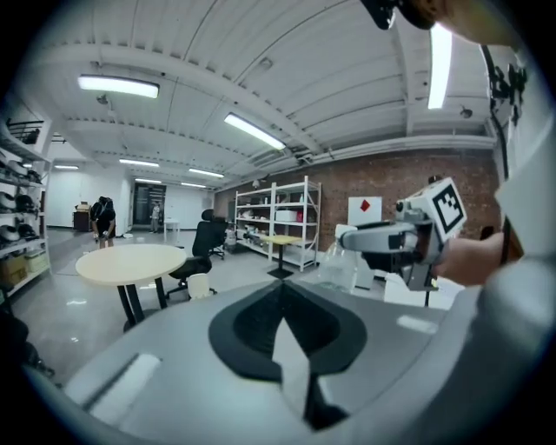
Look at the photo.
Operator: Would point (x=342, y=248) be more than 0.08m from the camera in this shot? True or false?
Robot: True
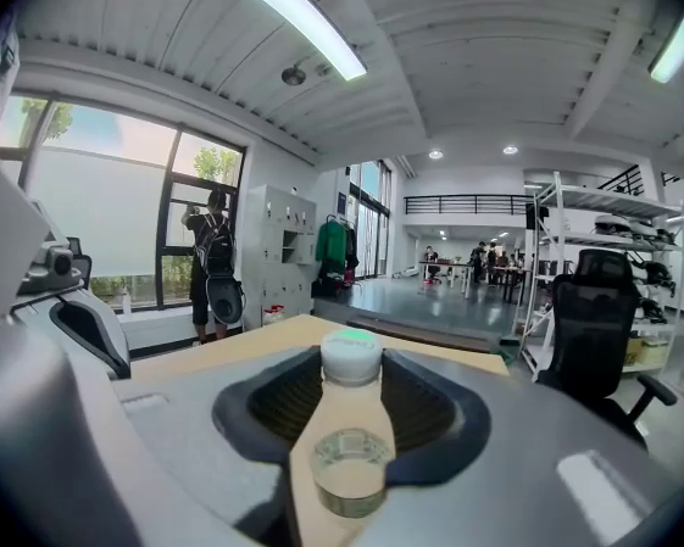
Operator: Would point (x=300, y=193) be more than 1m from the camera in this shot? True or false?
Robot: True
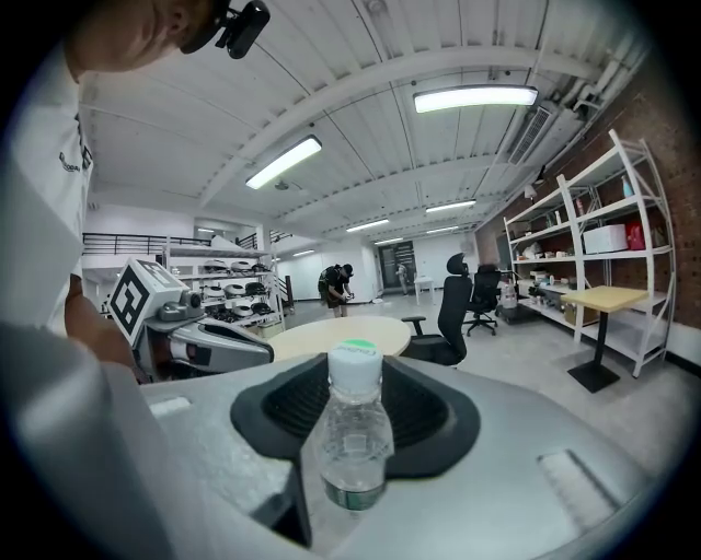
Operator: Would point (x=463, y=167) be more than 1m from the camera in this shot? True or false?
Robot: True
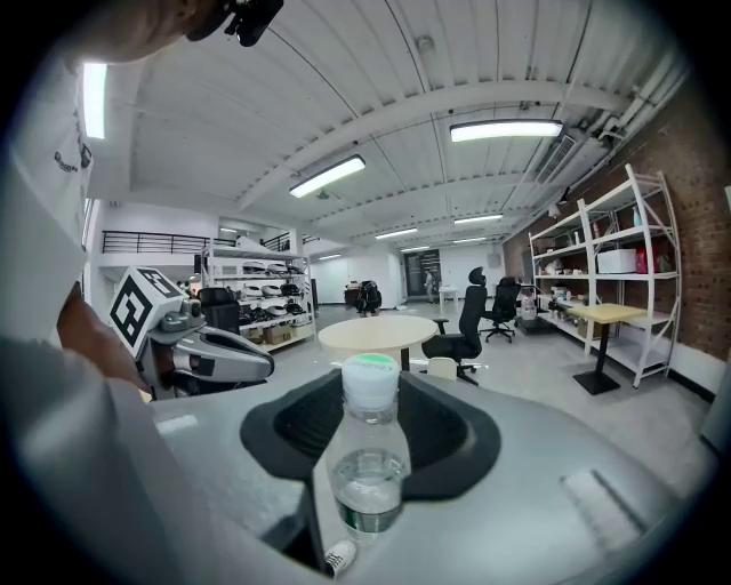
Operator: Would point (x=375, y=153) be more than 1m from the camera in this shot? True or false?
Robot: True
